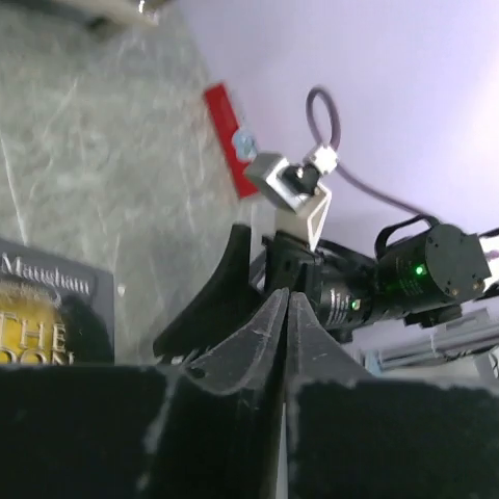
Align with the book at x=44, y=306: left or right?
left

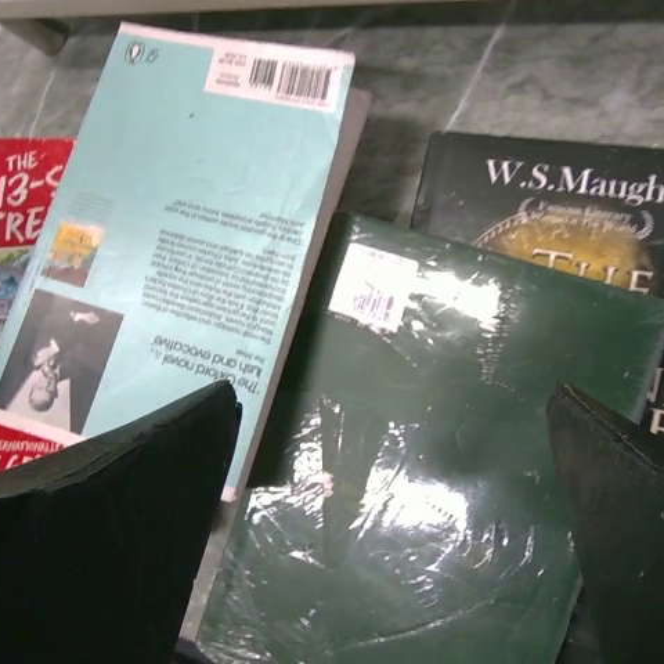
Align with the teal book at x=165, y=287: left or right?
left

